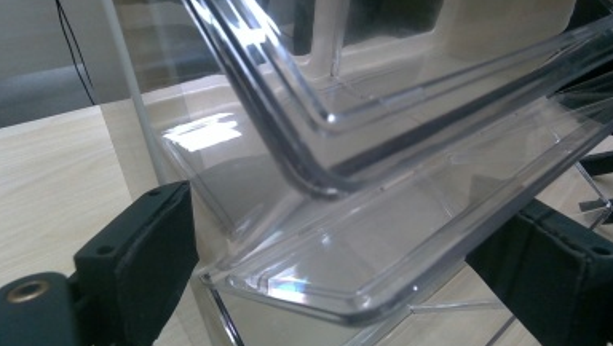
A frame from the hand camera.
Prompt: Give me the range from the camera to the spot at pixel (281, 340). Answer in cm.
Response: 22.3

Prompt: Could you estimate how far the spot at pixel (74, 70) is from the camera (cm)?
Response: 140.5

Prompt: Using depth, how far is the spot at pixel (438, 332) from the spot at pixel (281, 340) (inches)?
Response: 4.3

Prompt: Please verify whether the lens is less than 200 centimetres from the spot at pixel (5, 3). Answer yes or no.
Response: Yes.

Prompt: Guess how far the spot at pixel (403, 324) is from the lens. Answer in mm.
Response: 241

